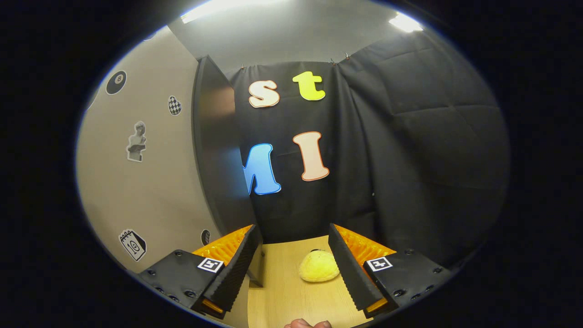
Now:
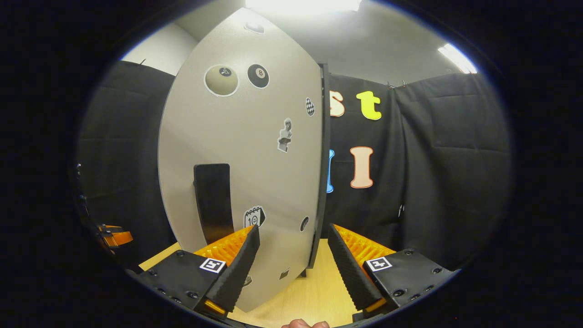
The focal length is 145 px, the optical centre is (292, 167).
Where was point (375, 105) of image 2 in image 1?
[316, 84]
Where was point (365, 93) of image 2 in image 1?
[303, 74]
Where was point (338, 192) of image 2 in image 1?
[288, 189]
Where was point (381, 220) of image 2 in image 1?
[353, 210]
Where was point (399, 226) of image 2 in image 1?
[376, 215]
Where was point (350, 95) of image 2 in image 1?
[285, 81]
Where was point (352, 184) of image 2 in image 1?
[304, 177]
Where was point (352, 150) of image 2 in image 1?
[295, 139]
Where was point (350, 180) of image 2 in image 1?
[300, 172]
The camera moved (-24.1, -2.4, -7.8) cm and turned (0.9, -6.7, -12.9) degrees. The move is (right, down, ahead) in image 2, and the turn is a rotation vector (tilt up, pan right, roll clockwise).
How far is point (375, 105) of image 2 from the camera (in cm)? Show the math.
Match in image 1: (316, 84)
Lens distortion: too large to triangulate
Depth by eye ≈ 90.9 cm
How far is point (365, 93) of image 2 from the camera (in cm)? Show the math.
Match in image 1: (303, 74)
Lens distortion: too large to triangulate
Depth by eye ≈ 91.9 cm
